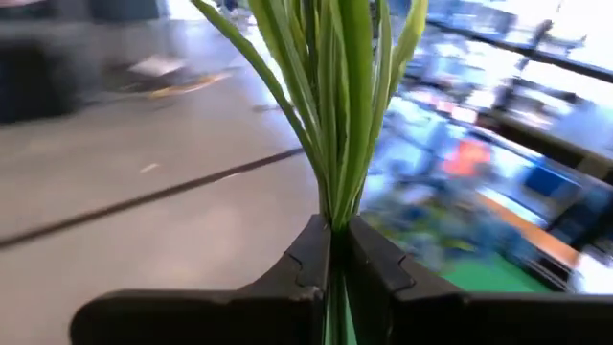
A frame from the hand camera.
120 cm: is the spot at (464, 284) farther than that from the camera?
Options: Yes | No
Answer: No
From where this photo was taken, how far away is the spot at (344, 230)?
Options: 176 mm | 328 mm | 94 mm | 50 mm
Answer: 94 mm
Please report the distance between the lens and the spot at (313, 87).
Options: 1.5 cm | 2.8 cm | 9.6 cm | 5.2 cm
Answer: 9.6 cm
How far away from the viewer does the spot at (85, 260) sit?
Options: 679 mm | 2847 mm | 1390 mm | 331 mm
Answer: 1390 mm
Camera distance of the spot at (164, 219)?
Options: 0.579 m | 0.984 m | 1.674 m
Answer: 1.674 m
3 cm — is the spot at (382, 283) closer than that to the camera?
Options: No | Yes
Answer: No
